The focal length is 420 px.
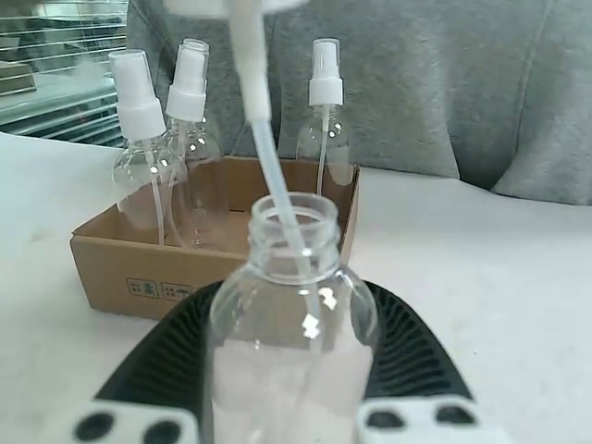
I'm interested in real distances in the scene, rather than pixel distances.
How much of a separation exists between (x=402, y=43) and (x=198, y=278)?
0.310 meters

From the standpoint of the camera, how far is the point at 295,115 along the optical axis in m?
0.495

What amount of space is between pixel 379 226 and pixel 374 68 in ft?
0.550

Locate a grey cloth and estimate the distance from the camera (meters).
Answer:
(443, 84), 0.425 meters

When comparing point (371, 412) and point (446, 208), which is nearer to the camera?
point (371, 412)

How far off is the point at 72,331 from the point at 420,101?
0.377 metres

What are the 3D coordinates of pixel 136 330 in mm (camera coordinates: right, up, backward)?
(-105, -68, -263)

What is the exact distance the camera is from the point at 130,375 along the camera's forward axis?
86mm

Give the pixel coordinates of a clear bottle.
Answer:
(291, 361)

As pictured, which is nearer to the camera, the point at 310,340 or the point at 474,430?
the point at 474,430

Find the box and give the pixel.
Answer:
[121, 268]

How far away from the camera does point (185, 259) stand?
0.778 ft

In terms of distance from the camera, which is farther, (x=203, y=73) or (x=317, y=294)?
(x=203, y=73)

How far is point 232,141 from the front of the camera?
56.4cm

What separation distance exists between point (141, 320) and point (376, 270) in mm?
173

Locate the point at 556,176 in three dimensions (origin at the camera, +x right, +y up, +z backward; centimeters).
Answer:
(25.5, 4.7, -42.4)

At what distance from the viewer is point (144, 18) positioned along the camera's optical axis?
488 millimetres

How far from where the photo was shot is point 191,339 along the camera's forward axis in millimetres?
102

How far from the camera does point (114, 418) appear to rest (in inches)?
2.83

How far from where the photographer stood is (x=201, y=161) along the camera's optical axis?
32.1 cm
